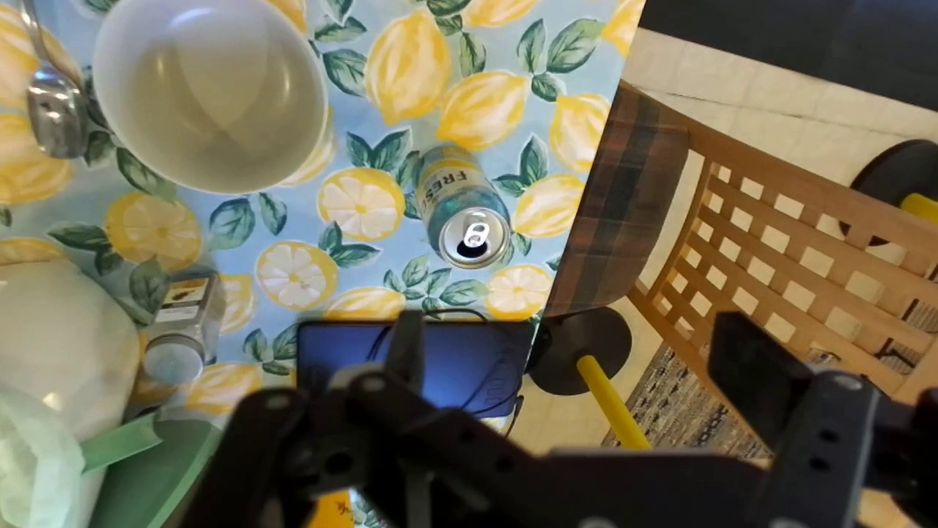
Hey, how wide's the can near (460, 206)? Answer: 6.0 cm
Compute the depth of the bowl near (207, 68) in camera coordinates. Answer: 40.4 cm
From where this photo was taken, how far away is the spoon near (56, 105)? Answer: 38.6 cm
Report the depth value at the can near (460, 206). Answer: 38.8 cm
